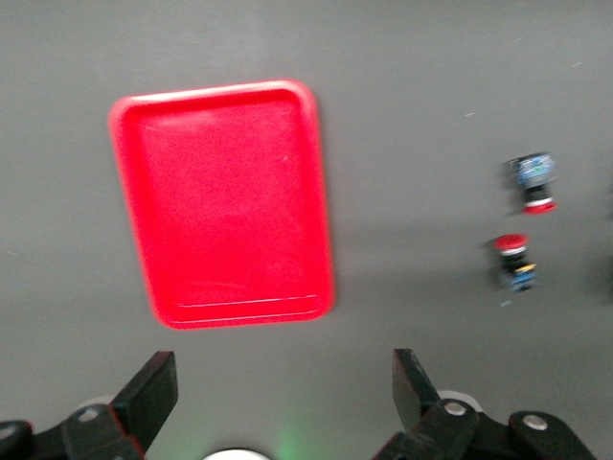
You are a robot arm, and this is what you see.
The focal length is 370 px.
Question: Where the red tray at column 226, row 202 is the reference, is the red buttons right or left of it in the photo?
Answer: right

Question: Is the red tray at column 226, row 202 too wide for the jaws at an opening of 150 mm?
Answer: Yes

